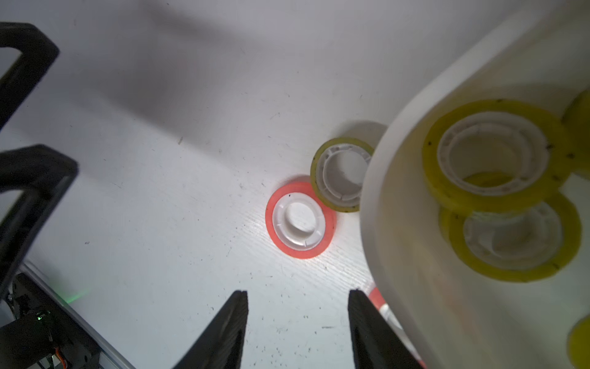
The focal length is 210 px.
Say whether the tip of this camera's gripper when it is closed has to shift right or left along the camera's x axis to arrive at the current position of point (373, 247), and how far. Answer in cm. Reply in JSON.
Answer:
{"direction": "right", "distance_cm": 2.8}

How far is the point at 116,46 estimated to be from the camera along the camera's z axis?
0.637ft

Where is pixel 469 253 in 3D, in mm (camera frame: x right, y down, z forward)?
(88, 34, 104)

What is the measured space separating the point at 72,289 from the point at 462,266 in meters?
0.453

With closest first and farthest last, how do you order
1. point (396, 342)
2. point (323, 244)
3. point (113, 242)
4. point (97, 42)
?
point (396, 342) → point (323, 244) → point (97, 42) → point (113, 242)

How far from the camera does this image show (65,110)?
0.235 meters

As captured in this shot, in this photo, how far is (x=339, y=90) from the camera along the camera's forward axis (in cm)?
13.3

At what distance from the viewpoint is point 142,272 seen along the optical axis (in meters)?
0.230

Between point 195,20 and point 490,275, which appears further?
point 195,20

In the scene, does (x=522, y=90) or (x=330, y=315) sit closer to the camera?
(x=522, y=90)

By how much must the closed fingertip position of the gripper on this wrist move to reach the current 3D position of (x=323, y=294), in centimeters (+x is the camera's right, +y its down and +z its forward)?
(2.0, 2.9, 6.2)

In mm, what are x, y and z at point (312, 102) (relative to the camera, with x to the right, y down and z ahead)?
(12, -50, 140)

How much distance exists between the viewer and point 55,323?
298 millimetres

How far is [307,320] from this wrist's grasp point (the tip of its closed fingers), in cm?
8.8

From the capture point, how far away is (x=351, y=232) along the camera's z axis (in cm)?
14.3

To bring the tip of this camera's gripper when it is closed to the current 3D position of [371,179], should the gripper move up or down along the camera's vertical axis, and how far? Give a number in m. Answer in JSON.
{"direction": "up", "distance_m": 0.051}

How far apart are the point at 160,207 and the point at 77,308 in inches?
9.60

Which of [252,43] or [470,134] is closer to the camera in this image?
[470,134]

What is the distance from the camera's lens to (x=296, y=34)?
137 millimetres

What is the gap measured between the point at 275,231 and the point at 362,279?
69 millimetres

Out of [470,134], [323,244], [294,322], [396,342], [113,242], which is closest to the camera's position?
[396,342]

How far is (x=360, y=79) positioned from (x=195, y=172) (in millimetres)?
149

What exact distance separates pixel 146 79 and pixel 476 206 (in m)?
0.252

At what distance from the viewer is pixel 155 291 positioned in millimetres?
226

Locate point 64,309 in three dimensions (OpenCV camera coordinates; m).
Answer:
(-0.337, 0.174, 0.302)

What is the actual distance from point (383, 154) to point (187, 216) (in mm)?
185

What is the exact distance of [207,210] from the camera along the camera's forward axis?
0.184 metres
